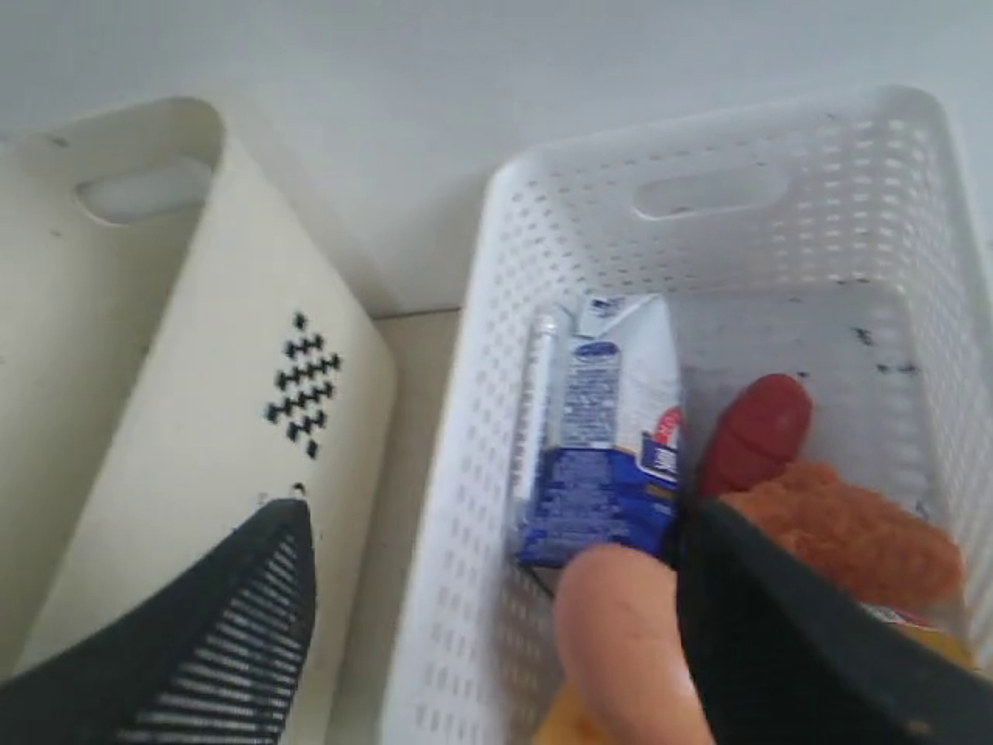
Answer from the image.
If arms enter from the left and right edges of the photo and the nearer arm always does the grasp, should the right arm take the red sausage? Yes
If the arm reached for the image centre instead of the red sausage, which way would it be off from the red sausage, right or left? Left
